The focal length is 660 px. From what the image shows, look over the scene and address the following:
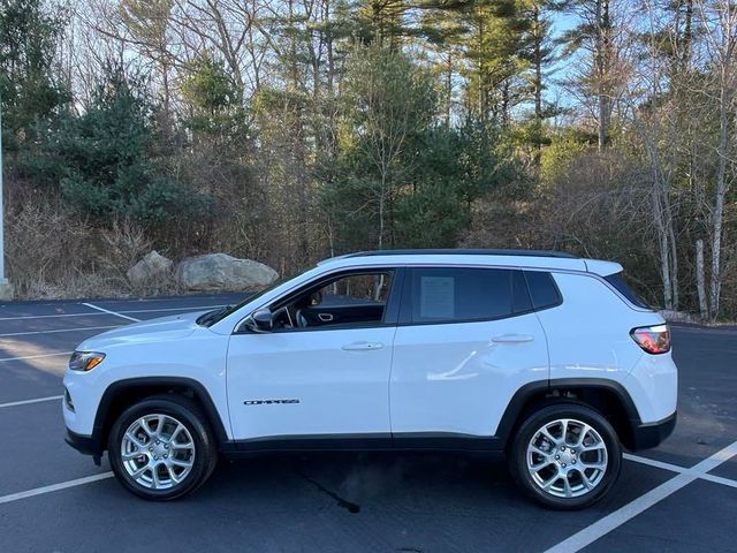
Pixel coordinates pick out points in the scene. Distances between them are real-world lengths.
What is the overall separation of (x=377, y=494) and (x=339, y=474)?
0.48 m

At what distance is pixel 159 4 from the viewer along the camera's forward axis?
102 ft

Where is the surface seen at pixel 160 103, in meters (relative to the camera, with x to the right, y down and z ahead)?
(-7.42, -6.19, 23.45)

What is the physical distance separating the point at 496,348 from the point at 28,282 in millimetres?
16256

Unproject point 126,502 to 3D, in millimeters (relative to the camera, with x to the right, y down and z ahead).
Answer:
(-1657, 1546, 4488)

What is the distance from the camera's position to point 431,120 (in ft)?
61.2

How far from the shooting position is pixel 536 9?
107 feet

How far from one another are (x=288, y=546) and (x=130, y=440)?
4.54 feet

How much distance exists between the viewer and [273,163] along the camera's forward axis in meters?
22.2

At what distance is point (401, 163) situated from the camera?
18.5 metres

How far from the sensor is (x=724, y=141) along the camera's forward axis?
12.8m

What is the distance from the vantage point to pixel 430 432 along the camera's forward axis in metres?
4.35

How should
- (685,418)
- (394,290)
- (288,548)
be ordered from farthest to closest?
(685,418), (394,290), (288,548)

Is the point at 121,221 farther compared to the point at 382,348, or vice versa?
the point at 121,221

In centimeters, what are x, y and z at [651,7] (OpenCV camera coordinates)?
(577, -549, 1341)

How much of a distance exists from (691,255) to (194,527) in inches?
519

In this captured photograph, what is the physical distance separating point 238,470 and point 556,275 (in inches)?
110

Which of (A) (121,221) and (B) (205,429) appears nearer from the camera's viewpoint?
(B) (205,429)

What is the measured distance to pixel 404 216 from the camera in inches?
713

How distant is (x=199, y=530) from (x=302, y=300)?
1.76 metres

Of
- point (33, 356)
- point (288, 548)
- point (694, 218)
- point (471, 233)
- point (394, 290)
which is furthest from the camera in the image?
point (471, 233)

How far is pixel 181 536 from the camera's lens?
4000 mm

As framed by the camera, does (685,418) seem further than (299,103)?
No
